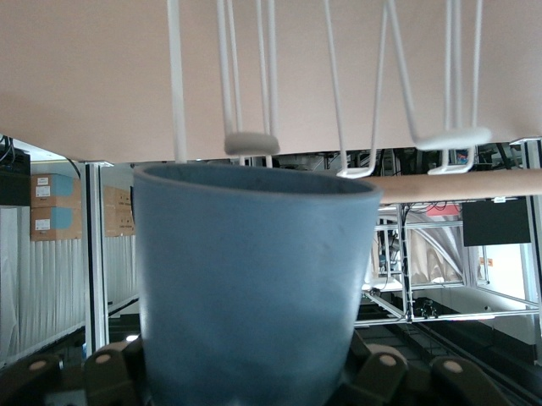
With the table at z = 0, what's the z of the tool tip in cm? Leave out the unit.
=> 23.9
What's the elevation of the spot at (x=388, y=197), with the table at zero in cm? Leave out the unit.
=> 17.7
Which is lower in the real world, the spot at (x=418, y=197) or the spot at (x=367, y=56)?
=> spot at (x=367, y=56)
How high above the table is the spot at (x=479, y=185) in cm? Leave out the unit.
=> 17.3
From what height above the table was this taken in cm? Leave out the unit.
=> 18.8
